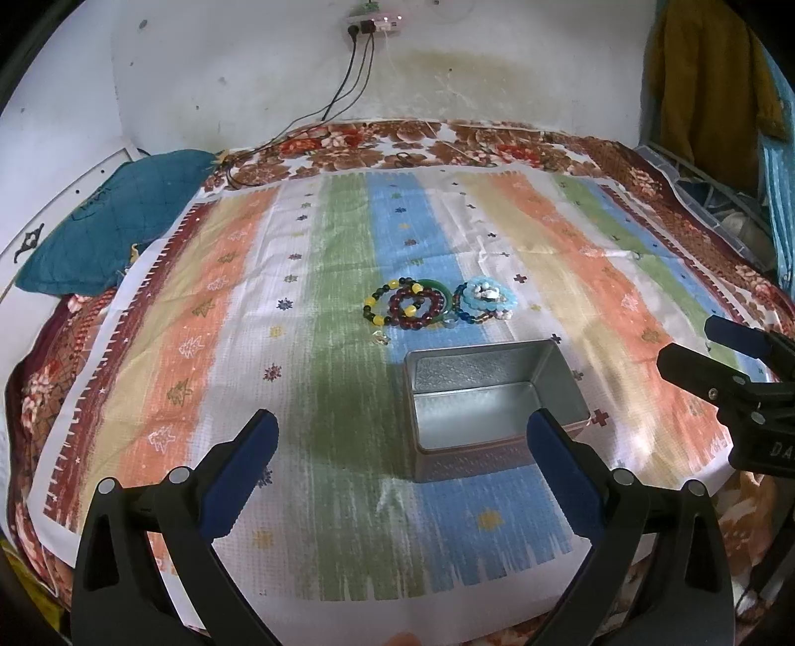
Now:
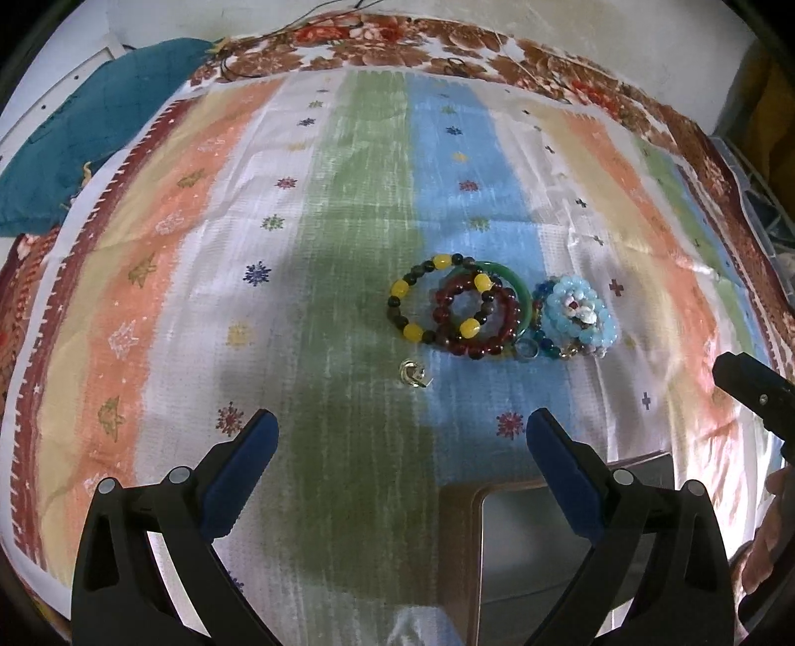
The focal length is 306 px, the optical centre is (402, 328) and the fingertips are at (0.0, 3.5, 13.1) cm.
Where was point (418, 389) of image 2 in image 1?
[384, 345]
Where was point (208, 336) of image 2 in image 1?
[257, 335]
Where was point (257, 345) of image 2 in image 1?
[288, 334]
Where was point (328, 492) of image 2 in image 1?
[332, 399]
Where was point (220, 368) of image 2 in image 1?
[265, 349]
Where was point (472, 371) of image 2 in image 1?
[417, 335]
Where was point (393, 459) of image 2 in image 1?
[371, 380]
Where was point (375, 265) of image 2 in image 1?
[354, 292]
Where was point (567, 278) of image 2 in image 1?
[476, 278]
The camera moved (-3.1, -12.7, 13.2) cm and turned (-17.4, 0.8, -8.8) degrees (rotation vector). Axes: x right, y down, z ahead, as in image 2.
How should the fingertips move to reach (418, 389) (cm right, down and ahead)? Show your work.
Same point in image 1: (384, 345)
Lens distortion: small
Without the rotation = (384, 345) rotated by (17.4, -0.8, 8.8) degrees = (384, 247)
Shift in y = 247 − 389 = -142 px
Pixels from centre = 247 − 328 = -81 px
Depth = (focal length × move down − pixels from centre × move ahead) ÷ shift = (306 × (-12.7) − (-81) × 13.2) ÷ (-142) = (-3886.2 − (-1069.2)) ÷ (-142) = -2817 ÷ (-142) = 19.8 cm
Right of the camera = (x − centre x) × depth ÷ focal length = (418 − 402) × 19.8 ÷ 306 = 1.0 cm
Down from the camera = (y − centre y) × depth ÷ focal length = (389 − 328) × 19.8 ÷ 306 = 3.9 cm
From the fingertips = (right, down, depth) − fingertips = (1.0, 3.9, 19.8) − (0.0, 3.5, 13.1) = (1.0, 0.4, 6.7) cm
Is that point where the fingertips would close? no
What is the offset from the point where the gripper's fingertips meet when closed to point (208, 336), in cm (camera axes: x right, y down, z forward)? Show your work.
Same point in image 1: (257, 335)
Lens distortion: noticeable, but triangulation still works here
Without the rotation = (257, 335) rotated by (17.4, -0.8, 8.8) degrees = (252, 215)
Shift in y = 215 − 336 = -121 px
Pixels from centre = 215 − 328 = -113 px
Depth = (focal length × move down − pixels from centre × move ahead) ÷ shift = (306 × (-12.7) − (-113) × 13.2) ÷ (-121) = (-3886.2 − (-1491.6)) ÷ (-121) = -2394.6 ÷ (-121) = 19.8 cm
Right of the camera ≈ -14.7 cm
Down from the camera ≈ 0.6 cm
From the fingertips = (right, down, depth) − fingertips = (-14.7, 0.6, 19.8) − (0.0, 3.5, 13.1) = (-14.7, -2.9, 6.7) cm
Is that point where the fingertips would close? no
